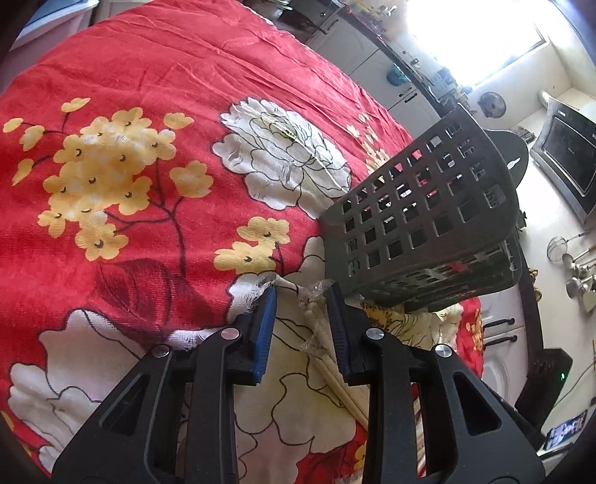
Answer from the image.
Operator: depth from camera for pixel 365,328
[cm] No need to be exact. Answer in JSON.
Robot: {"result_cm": 8}
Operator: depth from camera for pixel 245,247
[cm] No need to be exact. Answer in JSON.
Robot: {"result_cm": 11}
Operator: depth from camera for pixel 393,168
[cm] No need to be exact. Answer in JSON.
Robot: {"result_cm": 12}
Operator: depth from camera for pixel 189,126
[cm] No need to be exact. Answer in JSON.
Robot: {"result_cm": 11}
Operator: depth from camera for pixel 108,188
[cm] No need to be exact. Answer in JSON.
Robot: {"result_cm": 8}
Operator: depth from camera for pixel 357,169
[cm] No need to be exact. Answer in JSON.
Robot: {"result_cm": 20}
